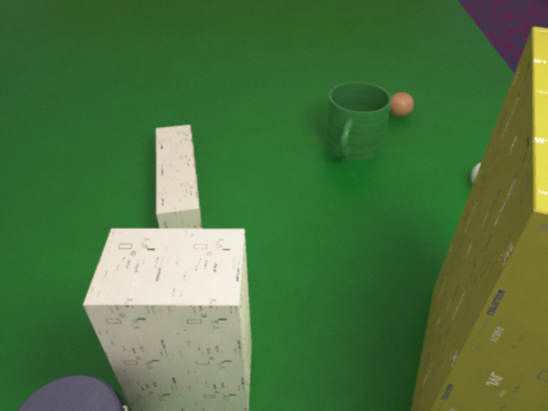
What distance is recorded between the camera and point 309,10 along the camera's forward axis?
1128 mm

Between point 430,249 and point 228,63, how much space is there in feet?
1.851

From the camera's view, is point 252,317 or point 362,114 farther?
point 362,114

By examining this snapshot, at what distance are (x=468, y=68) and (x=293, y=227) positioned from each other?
563 mm

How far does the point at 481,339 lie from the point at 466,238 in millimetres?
132

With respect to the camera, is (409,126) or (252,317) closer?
(252,317)

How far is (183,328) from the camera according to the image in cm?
31.3

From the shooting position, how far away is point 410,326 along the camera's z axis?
473mm

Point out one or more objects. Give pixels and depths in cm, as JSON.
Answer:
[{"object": "ball", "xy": [401, 104], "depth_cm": 74.0}]

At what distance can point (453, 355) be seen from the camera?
26.9 cm

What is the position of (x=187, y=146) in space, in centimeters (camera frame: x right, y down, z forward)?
(-11.9, -8.1, 64.2)

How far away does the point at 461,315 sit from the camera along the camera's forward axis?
281mm

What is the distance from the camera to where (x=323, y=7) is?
114.5cm

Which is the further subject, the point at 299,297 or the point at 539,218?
the point at 299,297

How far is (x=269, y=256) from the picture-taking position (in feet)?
1.780

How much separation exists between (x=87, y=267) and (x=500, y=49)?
3.293m

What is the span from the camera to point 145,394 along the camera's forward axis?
37.8 centimetres

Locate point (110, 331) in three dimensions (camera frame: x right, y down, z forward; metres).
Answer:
(-0.111, 0.086, 0.316)
